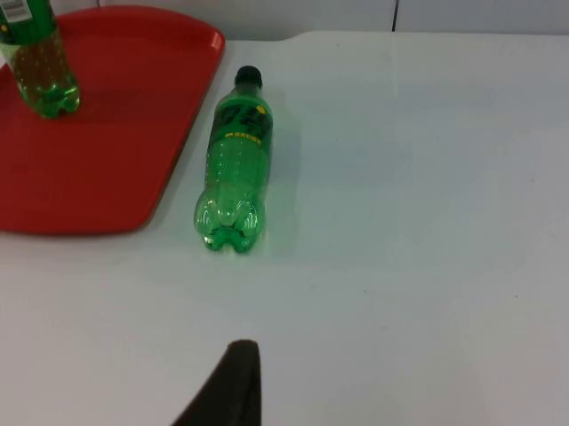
For the surface at column 269, row 251 versus the surface at column 148, row 98, closer to the camera is the surface at column 269, row 251.
In camera coordinates, the surface at column 66, row 353 has a depth of 0.430 metres.
The distance between the camera and the surface at column 149, row 261 comes out to 0.487 metres.
Seen from the camera, the surface at column 463, row 129 lies at a depth of 0.595 metres.
In this image, the depth of the surface at column 435, row 101 is roughly 0.628 metres.
Relative to the camera, the surface at column 417, row 80 sits at a depth of 0.655 metres.
